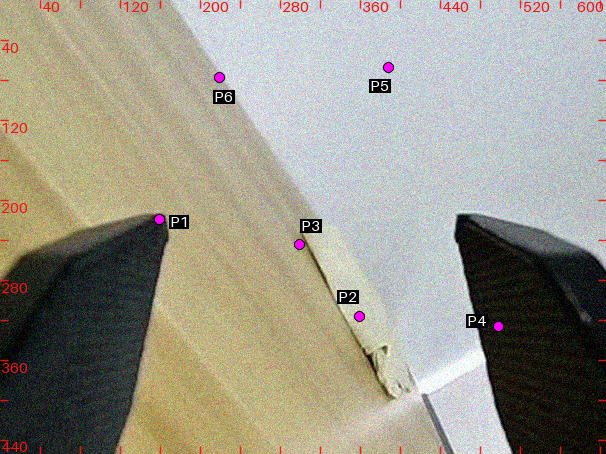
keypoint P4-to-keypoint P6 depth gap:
0.51 metres
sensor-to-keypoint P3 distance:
0.56 metres
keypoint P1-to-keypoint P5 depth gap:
0.52 metres
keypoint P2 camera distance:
0.56 metres
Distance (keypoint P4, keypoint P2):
0.48 metres
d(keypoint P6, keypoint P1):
0.54 metres
